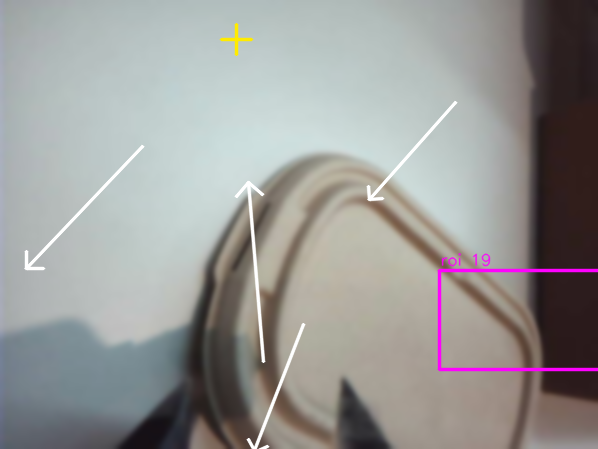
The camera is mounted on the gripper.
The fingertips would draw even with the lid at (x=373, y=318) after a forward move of 61mm.
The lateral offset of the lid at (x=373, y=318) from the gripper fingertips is 34mm right.
